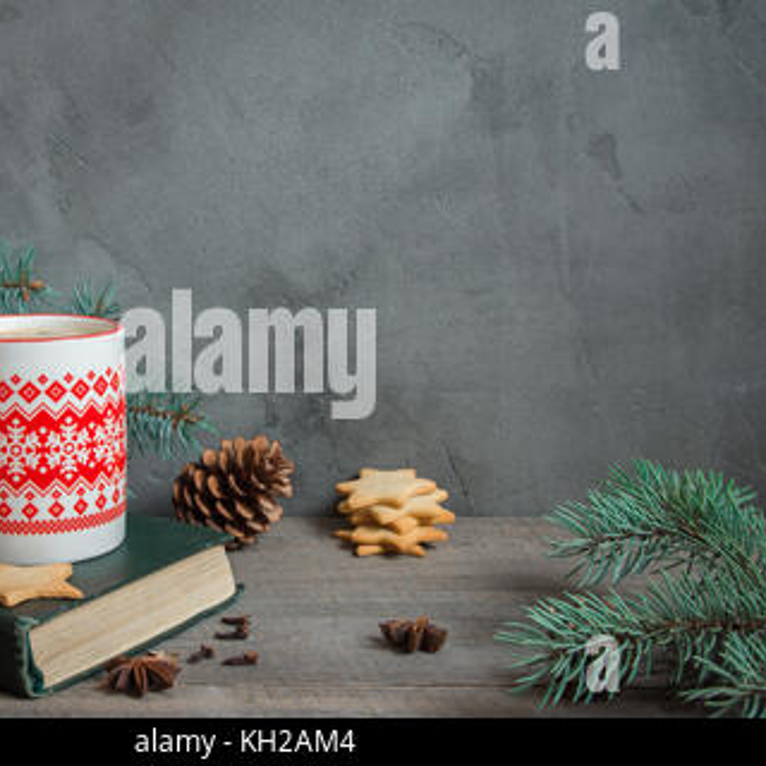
In this picture, how far from the camera is the surface at 489,654 (meters)?
0.627

Check whether the distance from the camera to the star anise at 142,673 is below 0.83 metres. (Y/N)
Y

i need the depth for the star-shaped cookie at 20,585
Report lengths in meters.
0.612

which is deeper the pine cone at 235,489 or the red and white mug
pine cone

What's the distance from my viewpoint to the surface at 396,25 (meters)?
0.772

How far is the star-shaped cookie at 20,585 from the pine cone at 235,489 (meters)?
0.162

